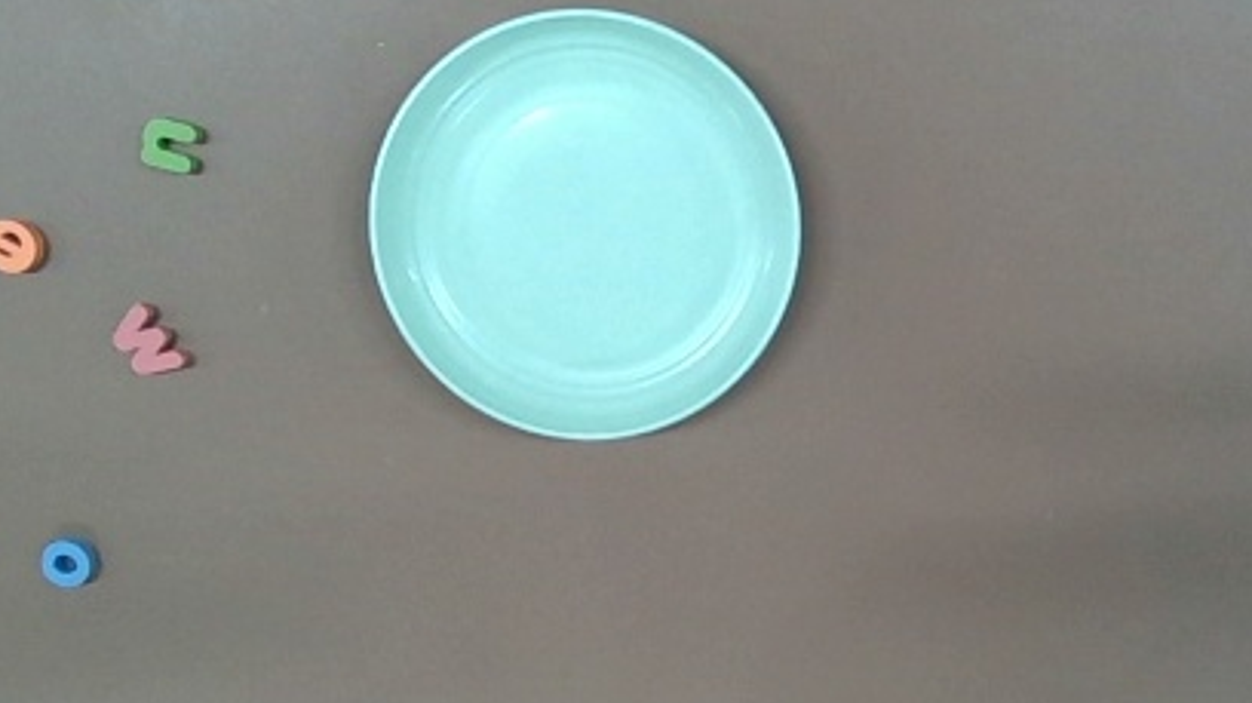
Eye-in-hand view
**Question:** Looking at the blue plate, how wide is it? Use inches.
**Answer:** 7.8

